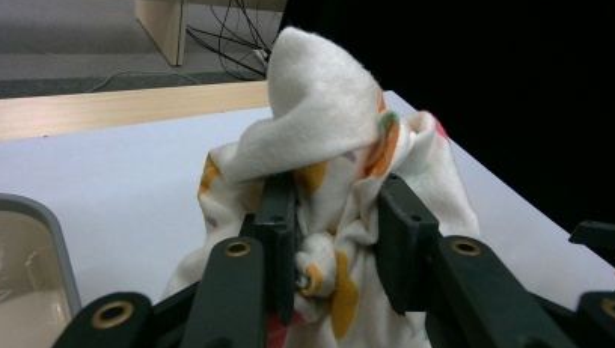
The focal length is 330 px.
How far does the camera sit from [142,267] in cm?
27.9

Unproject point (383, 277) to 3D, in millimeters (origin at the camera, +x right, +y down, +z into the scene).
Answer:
(20, 27, 84)

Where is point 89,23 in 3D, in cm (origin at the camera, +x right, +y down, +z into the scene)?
(-120.3, -83.3, 177.9)

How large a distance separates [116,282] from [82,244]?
0.05 metres

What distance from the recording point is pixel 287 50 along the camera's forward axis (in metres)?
0.09

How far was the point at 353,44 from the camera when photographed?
1.31 meters

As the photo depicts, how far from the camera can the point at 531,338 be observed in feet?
0.16

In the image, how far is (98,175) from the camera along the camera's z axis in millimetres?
332

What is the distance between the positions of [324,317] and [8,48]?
1.98 meters

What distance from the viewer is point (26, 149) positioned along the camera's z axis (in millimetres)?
328

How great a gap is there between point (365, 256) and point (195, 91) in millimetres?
501

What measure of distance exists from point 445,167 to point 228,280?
0.07 metres

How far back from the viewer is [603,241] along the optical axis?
0.30 metres

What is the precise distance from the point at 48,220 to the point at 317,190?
0.17 metres

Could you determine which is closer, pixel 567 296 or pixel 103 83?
pixel 567 296

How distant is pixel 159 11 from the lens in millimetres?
1670

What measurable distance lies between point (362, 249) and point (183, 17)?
175.7 centimetres

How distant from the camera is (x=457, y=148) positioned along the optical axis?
0.60m

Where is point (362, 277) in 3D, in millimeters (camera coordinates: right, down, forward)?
(15, 28, 89)

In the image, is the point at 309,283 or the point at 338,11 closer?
the point at 309,283

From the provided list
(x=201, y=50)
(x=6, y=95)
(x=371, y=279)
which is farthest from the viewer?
(x=201, y=50)

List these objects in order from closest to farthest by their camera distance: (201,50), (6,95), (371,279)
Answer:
(371,279) < (6,95) < (201,50)

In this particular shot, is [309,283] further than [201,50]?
No
